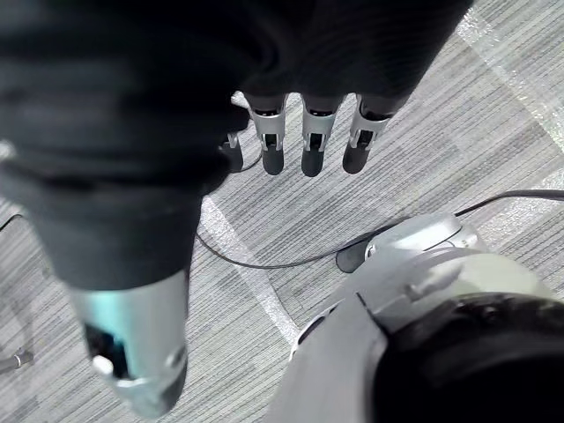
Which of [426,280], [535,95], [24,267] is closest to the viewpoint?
[426,280]

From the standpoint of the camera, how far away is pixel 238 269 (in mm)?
646

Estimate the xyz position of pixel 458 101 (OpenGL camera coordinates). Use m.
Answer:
(0.381, 0.249, -0.550)

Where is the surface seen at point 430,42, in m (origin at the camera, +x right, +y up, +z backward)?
(0.041, 0.048, -0.070)

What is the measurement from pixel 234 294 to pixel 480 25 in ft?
2.61

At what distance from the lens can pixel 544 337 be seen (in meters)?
0.07

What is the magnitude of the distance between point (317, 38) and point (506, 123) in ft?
2.20

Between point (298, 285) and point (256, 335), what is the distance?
0.16 m

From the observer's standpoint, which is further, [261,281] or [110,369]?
[261,281]

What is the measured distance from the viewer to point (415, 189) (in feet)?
1.84

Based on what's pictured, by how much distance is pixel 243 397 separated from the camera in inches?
25.07

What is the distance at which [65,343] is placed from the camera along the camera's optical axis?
74.0cm

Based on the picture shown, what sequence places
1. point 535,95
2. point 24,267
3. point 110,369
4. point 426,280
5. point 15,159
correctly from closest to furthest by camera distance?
point 15,159 < point 110,369 < point 426,280 < point 535,95 < point 24,267

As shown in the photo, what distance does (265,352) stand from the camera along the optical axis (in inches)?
24.70

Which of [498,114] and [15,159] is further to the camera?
[498,114]

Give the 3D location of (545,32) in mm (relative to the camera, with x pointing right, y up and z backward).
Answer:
(556, 389, -521)

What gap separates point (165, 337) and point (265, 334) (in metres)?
0.60

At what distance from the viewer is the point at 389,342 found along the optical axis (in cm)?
9.3

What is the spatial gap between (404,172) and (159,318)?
599 millimetres

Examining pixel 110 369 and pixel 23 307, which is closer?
pixel 110 369

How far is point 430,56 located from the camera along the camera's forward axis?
78 millimetres

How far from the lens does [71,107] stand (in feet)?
0.14
